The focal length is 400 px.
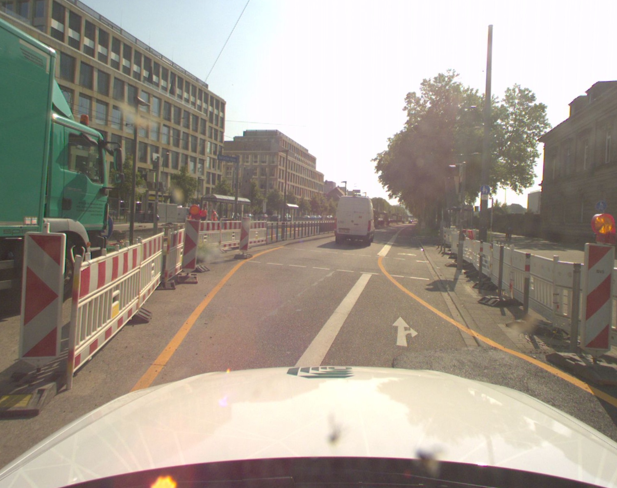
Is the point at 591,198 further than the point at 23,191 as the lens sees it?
Yes

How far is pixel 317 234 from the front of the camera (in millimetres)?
26777

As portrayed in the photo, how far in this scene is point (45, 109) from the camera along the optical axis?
17.4 ft

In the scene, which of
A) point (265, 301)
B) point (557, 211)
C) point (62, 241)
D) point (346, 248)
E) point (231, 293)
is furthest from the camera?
point (557, 211)

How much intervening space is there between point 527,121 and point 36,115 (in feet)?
146

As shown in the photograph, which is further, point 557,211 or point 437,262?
point 557,211

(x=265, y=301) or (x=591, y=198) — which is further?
(x=591, y=198)

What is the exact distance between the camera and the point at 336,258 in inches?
547

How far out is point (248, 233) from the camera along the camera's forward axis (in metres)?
12.6

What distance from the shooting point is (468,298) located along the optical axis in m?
7.94

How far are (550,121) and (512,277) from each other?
39556mm

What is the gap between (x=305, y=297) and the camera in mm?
7308

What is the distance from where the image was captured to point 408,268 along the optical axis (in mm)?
12351

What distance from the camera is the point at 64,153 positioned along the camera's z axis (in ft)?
19.5

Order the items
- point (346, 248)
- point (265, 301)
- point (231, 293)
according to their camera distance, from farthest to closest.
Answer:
point (346, 248) > point (231, 293) > point (265, 301)

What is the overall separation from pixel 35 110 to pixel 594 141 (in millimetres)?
32951

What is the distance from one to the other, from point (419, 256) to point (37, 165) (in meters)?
14.5

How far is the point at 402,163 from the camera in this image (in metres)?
40.0

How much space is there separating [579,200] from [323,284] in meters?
28.9

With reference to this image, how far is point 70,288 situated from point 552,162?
136 feet

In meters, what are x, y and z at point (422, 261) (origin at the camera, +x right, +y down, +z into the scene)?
(4.25, 0.64, 14.83)

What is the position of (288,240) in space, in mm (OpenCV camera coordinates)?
(-979, -175, 19541)

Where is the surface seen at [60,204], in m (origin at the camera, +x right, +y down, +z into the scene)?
(-3.68, -0.59, 5.95)
